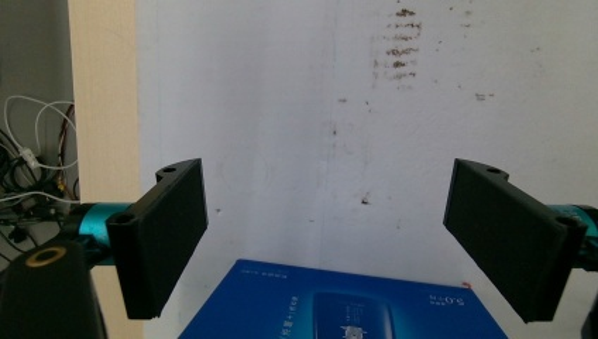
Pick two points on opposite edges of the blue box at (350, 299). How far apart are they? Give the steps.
True size ~ 25.0 cm
Edge pixels: (209, 299), (477, 299)
Size in the image = 477 - 209 = 268 px
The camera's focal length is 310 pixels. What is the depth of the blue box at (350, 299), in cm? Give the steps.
Distance from the camera = focal length * true size / size in the image = 310 * 25.0 / 268 = 28.9 cm
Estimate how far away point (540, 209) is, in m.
0.07
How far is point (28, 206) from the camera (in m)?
1.09
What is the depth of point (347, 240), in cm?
31.7
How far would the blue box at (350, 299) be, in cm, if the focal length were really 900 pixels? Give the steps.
Distance from the camera = focal length * true size / size in the image = 900 * 25.0 / 268 = 84.0 cm
